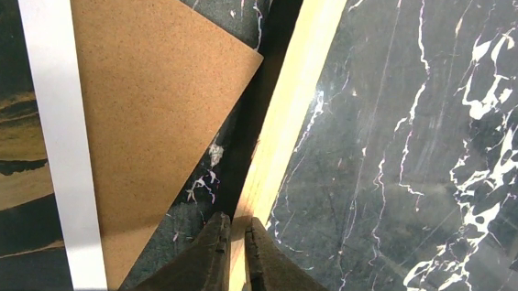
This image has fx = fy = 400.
Does reaching the brown backing board at (168, 70) mean moving the hand left or right?
Left
How much reach is still needed along the approach axis to get level with the brown backing board at (168, 70)?
Approx. 2.3 cm
